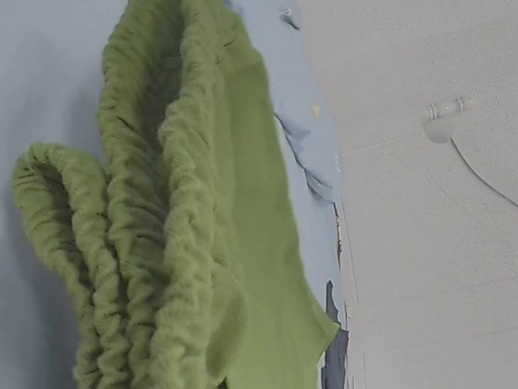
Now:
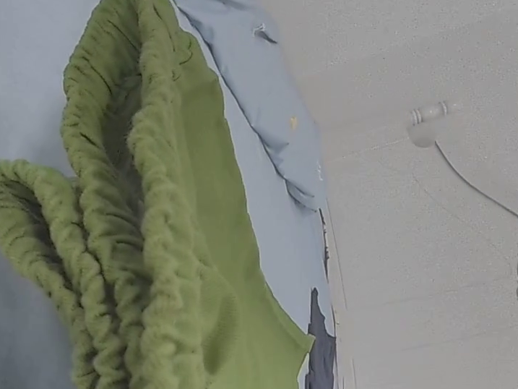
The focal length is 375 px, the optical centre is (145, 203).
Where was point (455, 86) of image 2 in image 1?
[471, 83]
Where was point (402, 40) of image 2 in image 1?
[418, 35]
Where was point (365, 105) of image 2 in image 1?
[380, 99]
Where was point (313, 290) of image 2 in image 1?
[329, 283]
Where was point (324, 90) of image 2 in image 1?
[338, 82]
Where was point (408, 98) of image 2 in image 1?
[424, 93]
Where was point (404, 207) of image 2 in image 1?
[418, 202]
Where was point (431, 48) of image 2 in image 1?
[448, 44]
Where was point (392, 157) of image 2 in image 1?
[407, 151]
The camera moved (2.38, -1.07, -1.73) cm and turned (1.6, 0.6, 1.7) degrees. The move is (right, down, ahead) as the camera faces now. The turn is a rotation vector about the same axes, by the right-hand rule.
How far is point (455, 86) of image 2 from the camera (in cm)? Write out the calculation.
In image 1: (471, 83)
Lens distortion: too large to triangulate
Estimated depth ≈ 110.4 cm
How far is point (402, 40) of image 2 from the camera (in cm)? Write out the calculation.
In image 1: (418, 35)
Lens distortion: too large to triangulate
Estimated depth ≈ 139.8 cm
